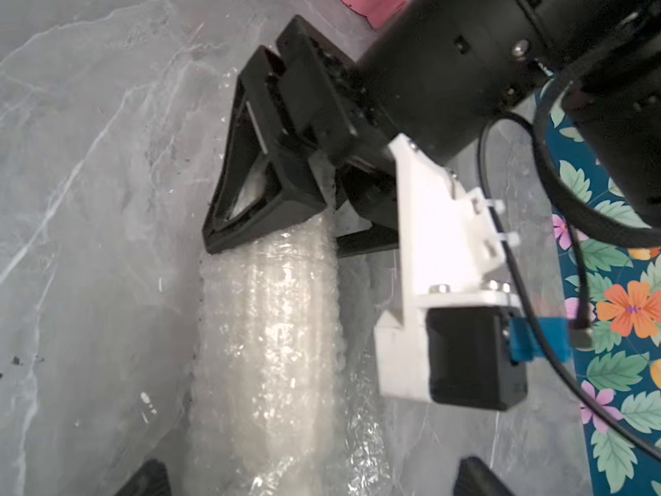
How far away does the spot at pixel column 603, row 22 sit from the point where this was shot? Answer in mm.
~142 mm
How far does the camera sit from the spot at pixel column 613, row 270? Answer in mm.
~590 mm
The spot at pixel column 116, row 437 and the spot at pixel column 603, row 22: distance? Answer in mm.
~247 mm
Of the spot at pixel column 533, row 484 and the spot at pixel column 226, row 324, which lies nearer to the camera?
the spot at pixel column 226, row 324
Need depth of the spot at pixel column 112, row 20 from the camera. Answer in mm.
~211 mm
